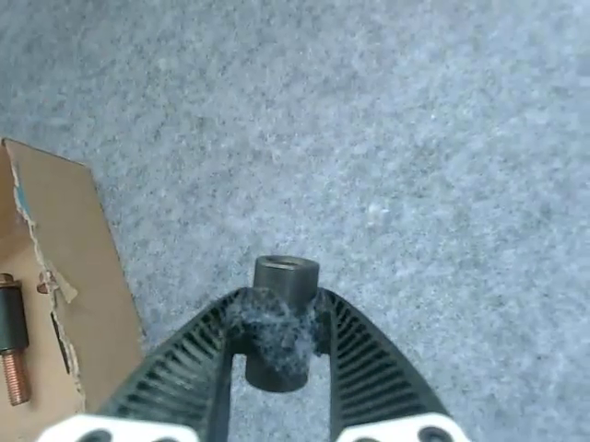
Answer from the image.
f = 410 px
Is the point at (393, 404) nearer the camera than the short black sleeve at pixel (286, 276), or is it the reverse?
point at (393, 404)

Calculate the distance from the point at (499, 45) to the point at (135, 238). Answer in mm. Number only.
200

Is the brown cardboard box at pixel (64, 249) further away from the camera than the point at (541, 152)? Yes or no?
Yes

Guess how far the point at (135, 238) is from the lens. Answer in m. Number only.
0.229

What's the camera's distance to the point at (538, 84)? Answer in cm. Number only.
16.6

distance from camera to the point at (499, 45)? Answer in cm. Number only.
17.4

